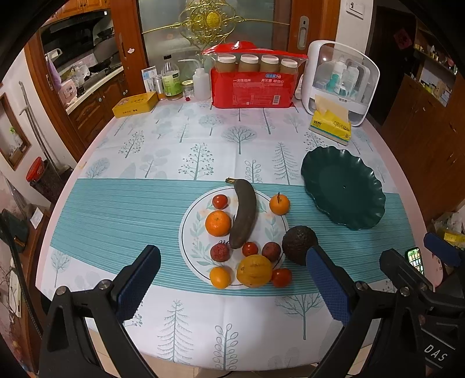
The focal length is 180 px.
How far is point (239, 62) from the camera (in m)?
0.414
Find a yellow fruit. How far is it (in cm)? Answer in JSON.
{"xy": [254, 271], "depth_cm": 23.7}
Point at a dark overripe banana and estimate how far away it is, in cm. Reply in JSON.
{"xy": [243, 214], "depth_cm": 30.6}
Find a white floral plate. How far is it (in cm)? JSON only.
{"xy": [193, 233], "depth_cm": 31.5}
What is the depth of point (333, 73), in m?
0.452
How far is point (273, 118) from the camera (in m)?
0.523
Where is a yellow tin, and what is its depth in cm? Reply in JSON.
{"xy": [135, 105], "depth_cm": 54.5}
